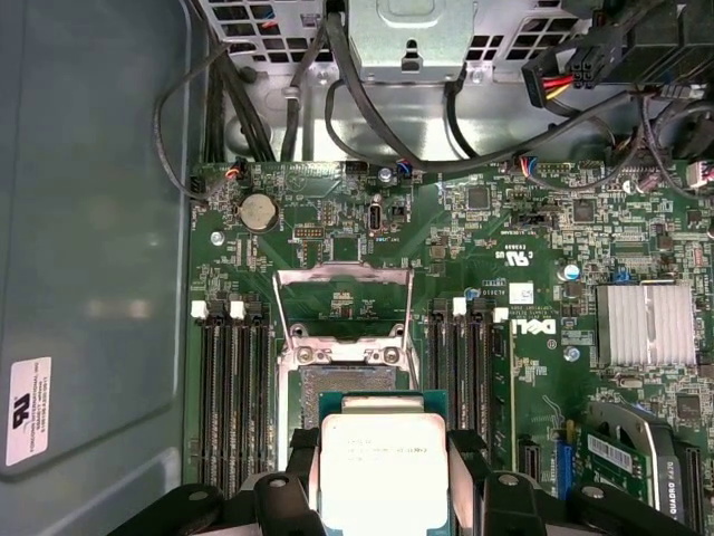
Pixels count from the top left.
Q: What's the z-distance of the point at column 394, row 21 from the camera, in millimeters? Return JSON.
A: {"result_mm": 170}
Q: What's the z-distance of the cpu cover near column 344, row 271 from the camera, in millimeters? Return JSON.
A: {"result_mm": 239}
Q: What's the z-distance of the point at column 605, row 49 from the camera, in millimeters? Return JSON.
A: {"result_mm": 160}
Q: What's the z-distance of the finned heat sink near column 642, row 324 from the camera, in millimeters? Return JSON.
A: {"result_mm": 224}
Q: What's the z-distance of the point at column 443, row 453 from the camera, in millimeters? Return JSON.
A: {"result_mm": 143}
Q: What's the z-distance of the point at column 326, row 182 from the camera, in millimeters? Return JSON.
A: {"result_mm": 250}
